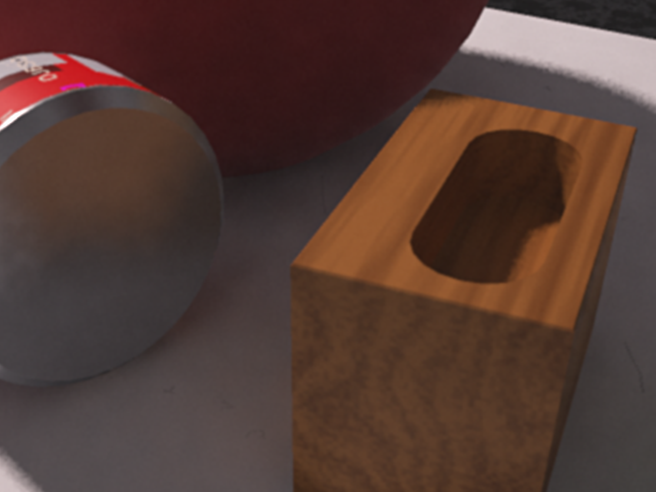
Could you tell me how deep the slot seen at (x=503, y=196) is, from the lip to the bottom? 2 cm
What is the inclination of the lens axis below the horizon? 32°
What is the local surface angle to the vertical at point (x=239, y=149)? 43°
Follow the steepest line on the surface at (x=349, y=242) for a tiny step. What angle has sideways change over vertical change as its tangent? 90°
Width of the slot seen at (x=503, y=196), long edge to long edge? 3 cm
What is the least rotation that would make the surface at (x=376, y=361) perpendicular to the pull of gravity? 90°
